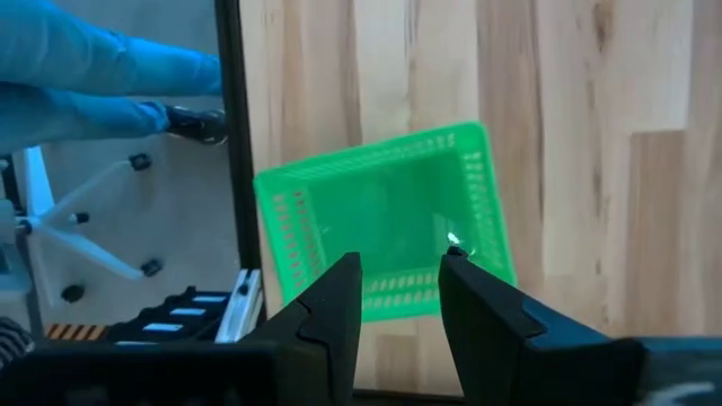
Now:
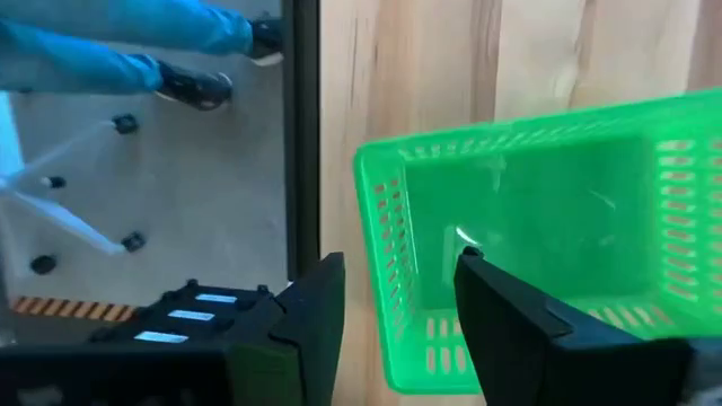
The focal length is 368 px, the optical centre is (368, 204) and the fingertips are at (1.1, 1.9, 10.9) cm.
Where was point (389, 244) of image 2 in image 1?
[291, 244]
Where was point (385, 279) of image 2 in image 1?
[288, 272]
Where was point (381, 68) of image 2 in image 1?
[288, 117]
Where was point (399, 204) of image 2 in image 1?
[305, 216]
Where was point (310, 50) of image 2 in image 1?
[243, 108]
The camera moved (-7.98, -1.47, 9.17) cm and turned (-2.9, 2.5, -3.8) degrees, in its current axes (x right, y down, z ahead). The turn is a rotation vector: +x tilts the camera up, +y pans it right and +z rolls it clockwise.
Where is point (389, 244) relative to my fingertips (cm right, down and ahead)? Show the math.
Same point in image 1: (291, 244)
Lens distortion: small
Without the rotation = (291, 244) rotated by (2.9, -2.5, 3.8) degrees = (273, 220)
Parallax in x = 273 - 389 = -116 px
Pixels from centre = 273 - 368 = -95 px
Depth = (focal length × move right - pixels from centre × move ahead) / parallax = (368 × (-7.98) - (-95) × 9.17) / (-116) = (-2936.64 - (-871.15)) / (-116) = -2065.49 / (-116) = 17.8 cm
Right of the camera = (x - centre x) × depth / focal length = (389 - 368) × 17.8 / 368 = 1.0 cm
Down from the camera = (y - centre y) × depth / focal length = (244 - 204) × 17.8 / 368 = 1.9 cm
Offset = (right, down, depth) - fingertips = (1.0, 1.9, 17.8) - (1.1, 1.9, 10.9) = (-0.1, 0.0, 6.9) cm
Would the fingertips close on that exact spot? no
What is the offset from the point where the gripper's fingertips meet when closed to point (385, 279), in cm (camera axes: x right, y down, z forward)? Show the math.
Same point in image 1: (288, 272)
Lens distortion: small
Without the rotation = (288, 272) rotated by (2.9, -2.5, 3.8) degrees = (268, 248)
Parallax in x = 268 - 385 = -117 px
Pixels from centre = 268 - 368 = -100 px
Depth = (focal length × move right - pixels from centre × move ahead) / parallax = (368 × (-7.98) - (-100) × 9.17) / (-117) = (-2936.64 - (-917)) / (-117) = -2019.64 / (-117) = 17.3 cm
Right of the camera = (x - centre x) × depth / focal length = (385 - 368) × 17.3 / 368 = 0.8 cm
Down from the camera = (y - centre y) × depth / focal length = (279 - 204) × 17.3 / 368 = 3.5 cm
Offset = (right, down, depth) - fingertips = (0.8, 3.5, 17.3) - (1.1, 1.9, 10.9) = (-0.3, 1.6, 6.4) cm
Would the fingertips close on that exact spot? no
